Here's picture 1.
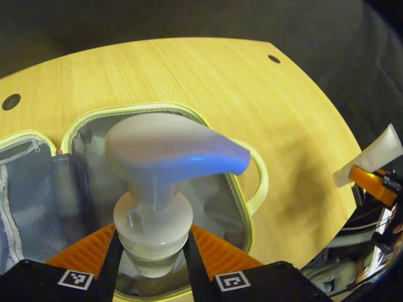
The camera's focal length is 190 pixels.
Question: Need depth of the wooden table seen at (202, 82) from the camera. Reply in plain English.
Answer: 447 millimetres.

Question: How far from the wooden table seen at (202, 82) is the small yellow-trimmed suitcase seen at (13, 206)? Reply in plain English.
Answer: Approximately 502 millimetres.

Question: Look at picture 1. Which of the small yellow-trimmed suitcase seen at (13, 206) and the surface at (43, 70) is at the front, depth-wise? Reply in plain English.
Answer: The small yellow-trimmed suitcase seen at (13, 206).

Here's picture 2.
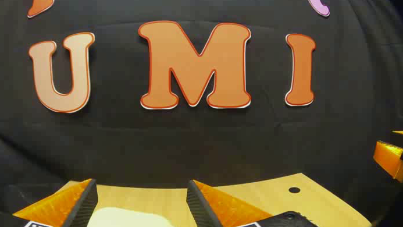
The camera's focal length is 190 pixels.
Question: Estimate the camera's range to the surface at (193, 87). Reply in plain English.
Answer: Close to 607 millimetres.

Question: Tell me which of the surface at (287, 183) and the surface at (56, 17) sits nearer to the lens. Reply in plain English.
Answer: The surface at (56, 17) sits closer.

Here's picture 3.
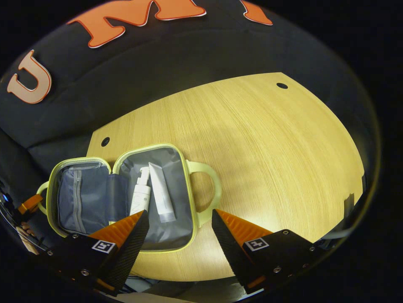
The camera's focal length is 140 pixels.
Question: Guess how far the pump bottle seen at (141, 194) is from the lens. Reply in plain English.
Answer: Looks like 282 millimetres.

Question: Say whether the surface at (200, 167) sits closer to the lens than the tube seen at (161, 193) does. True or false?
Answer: false

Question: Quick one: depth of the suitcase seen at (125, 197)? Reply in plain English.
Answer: Roughly 296 millimetres.

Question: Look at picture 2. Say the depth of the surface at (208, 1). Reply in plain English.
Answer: Around 555 millimetres.

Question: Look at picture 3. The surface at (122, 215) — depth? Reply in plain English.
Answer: Close to 254 millimetres.

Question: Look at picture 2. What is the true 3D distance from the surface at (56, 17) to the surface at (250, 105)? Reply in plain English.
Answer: Best guess: 822 millimetres.

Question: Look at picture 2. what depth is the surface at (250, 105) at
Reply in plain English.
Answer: Somewhere near 638 millimetres.

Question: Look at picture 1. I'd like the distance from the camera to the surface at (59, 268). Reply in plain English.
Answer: Roughly 53 millimetres from the viewpoint.

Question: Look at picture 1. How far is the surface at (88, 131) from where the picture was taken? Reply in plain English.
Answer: It's roughly 264 millimetres from the lens.

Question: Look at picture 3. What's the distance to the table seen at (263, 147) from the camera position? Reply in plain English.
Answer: About 360 millimetres.

